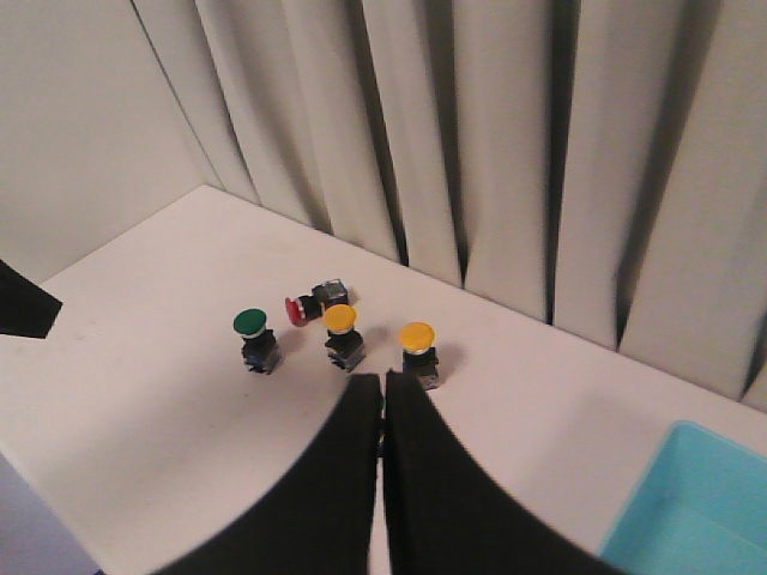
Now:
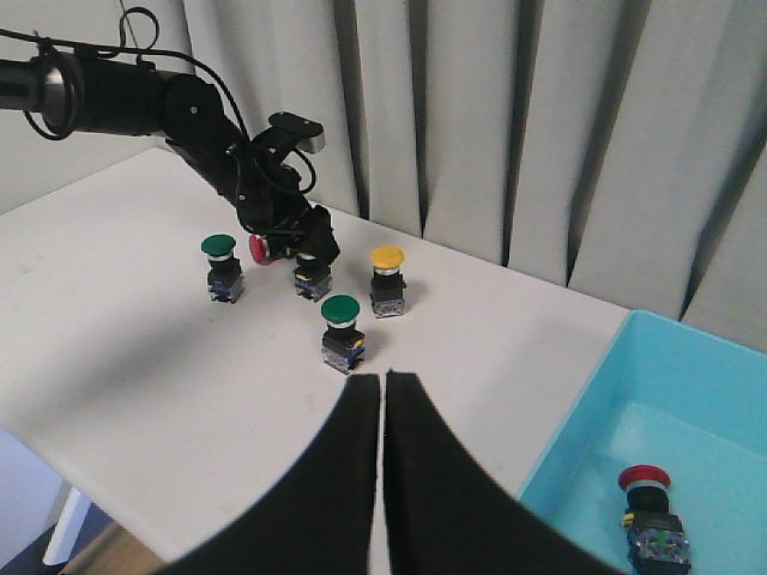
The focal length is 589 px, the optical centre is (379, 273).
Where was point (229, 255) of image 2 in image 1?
[261, 331]
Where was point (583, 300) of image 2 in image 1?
[633, 371]
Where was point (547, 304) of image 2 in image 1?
[593, 374]
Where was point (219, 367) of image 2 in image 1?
[253, 450]
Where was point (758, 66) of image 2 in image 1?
out of view
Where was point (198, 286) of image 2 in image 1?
[234, 357]
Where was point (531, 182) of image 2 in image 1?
[571, 253]
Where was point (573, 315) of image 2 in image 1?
[622, 389]
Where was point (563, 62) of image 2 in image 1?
[597, 143]
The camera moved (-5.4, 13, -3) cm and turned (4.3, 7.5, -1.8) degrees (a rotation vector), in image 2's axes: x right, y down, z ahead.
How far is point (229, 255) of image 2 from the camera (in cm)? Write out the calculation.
In image 1: (261, 331)
Lens distortion: small
Corrected for the turn = (261, 331) rotated by (-4.3, -7.5, 1.8) degrees = (174, 374)
Shift in y = 374 - 255 = 119 px
Pixels from centre = 374 - 273 = 101 px
Depth = (focal length · move down - pixels from centre · move ahead) / shift = (589 · 13 - 101 · (-3)) / 119 = (7657 - (-303)) / 119 = 7960 / 119 = 66.9 cm
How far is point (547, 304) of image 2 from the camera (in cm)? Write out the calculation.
In image 1: (593, 374)
Lens distortion: small
Corrected for the turn = (593, 374) rotated by (-4.3, -7.5, 1.8) degrees = (508, 421)
Shift in y = 421 - 304 = 117 px
Pixels from centre = 421 - 273 = 148 px
Depth = (focal length · move down - pixels from centre · move ahead) / shift = (589 · 13 - 148 · (-3)) / 117 = (7657 - (-444)) / 117 = 8101 / 117 = 69.2 cm
